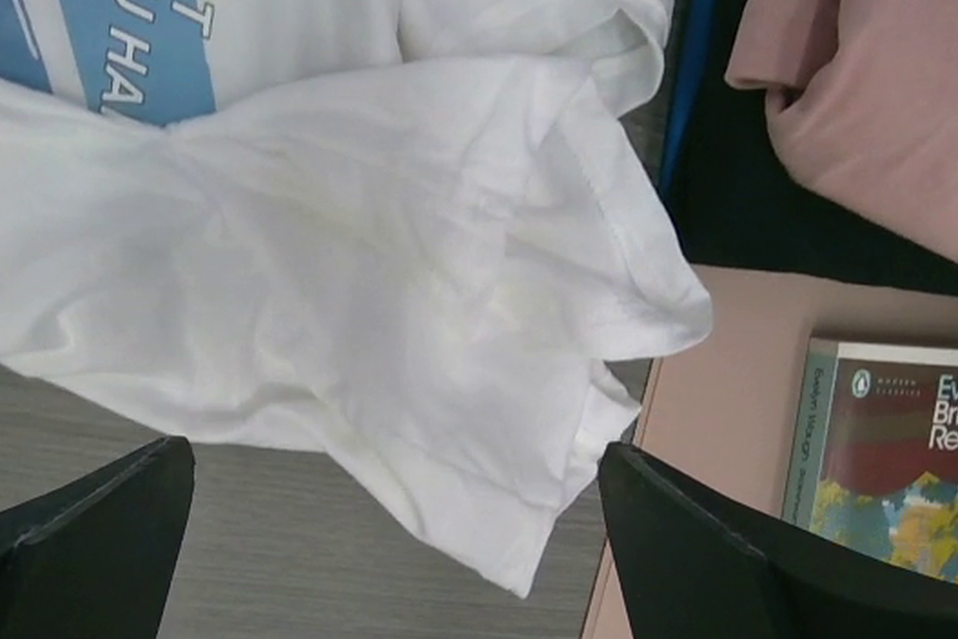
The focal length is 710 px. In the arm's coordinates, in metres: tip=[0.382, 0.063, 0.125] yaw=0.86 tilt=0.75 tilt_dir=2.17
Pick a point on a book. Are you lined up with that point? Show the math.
Book: pixel (884, 480)
Where the gripper would land if lowered vertically: (335, 385)
Gap right in the picture ≈ 0.224 m
Gap up in the picture ≈ -0.045 m
Picture right, in the arm's axes = (cos(yaw), sin(yaw)) = (cos(0.86), sin(0.86)) = (0.652, 0.758)
Picture up, in the arm's axes = (-sin(yaw), cos(yaw)) = (-0.758, 0.652)
Move = gap right × picture right + gap up × picture up = 0.224 × (0.652, 0.758) + (-0.045) × (-0.758, 0.652) = (0.180, 0.140) m
Goal = tip + move = (0.382, 0.063) + (0.180, 0.140) = (0.562, 0.203) m
Distance to move = √(0.180² + 0.140²) = 0.228 m
Lined up (within 0.02 m)? 0.228 ≥ 0.02, so no
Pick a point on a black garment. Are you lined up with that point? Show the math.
Black garment: pixel (739, 209)
Where the gripper would land if lowered vertically: (335, 385)
Gap right in the picture ≈ 0.136 m
Gap up in the picture ≈ 0.059 m
Picture right, in the arm's axes = (cos(yaw), sin(yaw)) = (cos(0.86), sin(0.86)) = (0.652, 0.758)
Picture up, in the arm's axes = (-sin(yaw), cos(yaw)) = (-0.758, 0.652)
Move = gap right × picture right + gap up × picture up = 0.136 × (0.652, 0.758) + 0.059 × (-0.758, 0.652) = (0.044, 0.142) m
Goal = tip + move = (0.382, 0.063) + (0.044, 0.142) = (0.426, 0.205) m
Distance to move = √(0.044² + 0.142²) = 0.149 m
Lined up (within 0.02 m)? 0.149 ≥ 0.02, so no
